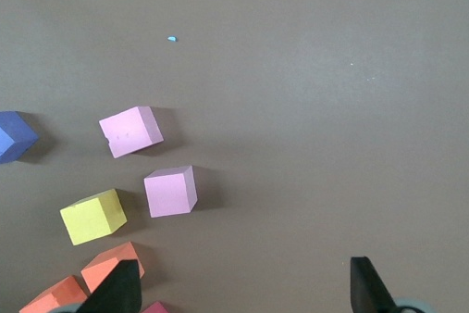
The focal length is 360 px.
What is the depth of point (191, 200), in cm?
54.7
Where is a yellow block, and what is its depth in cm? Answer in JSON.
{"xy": [93, 218], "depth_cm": 53.4}
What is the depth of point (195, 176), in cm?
58.7
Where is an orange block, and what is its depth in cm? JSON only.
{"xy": [67, 292], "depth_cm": 57.0}
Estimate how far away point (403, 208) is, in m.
0.585
